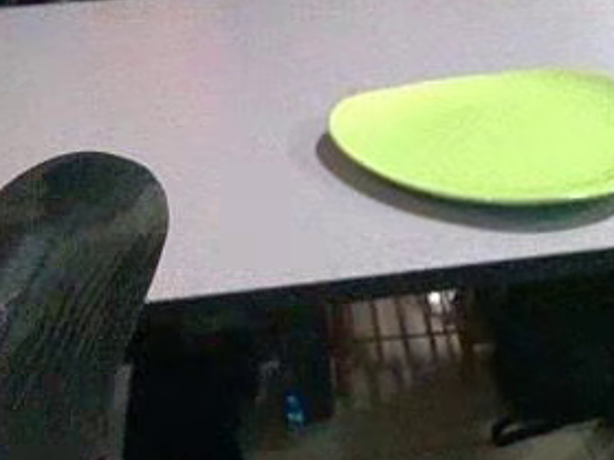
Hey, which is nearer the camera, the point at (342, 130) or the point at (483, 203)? point at (483, 203)
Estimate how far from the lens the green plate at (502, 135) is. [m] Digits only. 0.554
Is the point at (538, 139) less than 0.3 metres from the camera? No
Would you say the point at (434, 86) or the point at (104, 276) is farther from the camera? point at (434, 86)
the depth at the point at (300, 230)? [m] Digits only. 0.481
